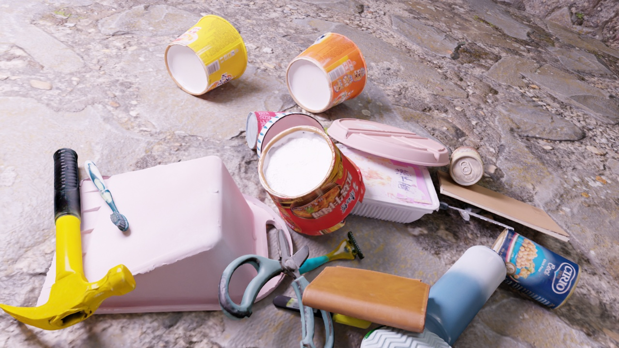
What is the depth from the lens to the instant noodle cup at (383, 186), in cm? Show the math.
Edges: (336, 144), (437, 209)
Actual span across the line of sight ≈ 20.0 cm
Span in pixels = √((437 - 336)² + (209 - 144)²) = 120 px
Focal length ≈ 440 px
Depth = focal length · actual span / span in pixels = 440 · 20.0 / 120 = 73.3 cm
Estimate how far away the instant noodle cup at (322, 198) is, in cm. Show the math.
Edges: (270, 140), (345, 222)
Actual span across the line of sight ≈ 15.6 cm
Span in pixels = √((345 - 270)² + (222 - 140)²) = 111 px
Depth = focal length · actual span / span in pixels = 440 · 15.6 / 111 = 61.8 cm
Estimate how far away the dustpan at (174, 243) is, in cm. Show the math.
Edges: (82, 234), (290, 234)
Actual span across the line of sight ≈ 27.3 cm
Span in pixels = 290 - 82 = 208 px
Depth = focal length · actual span / span in pixels = 440 · 27.3 / 208 = 57.8 cm
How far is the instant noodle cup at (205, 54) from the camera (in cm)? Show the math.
Edges: (176, 84), (239, 32)
Actual span across the line of sight ≈ 16.0 cm
Span in pixels = √((239 - 176)² + (84 - 32)²) = 82 px
Depth = focal length · actual span / span in pixels = 440 · 16.0 / 82 = 85.9 cm
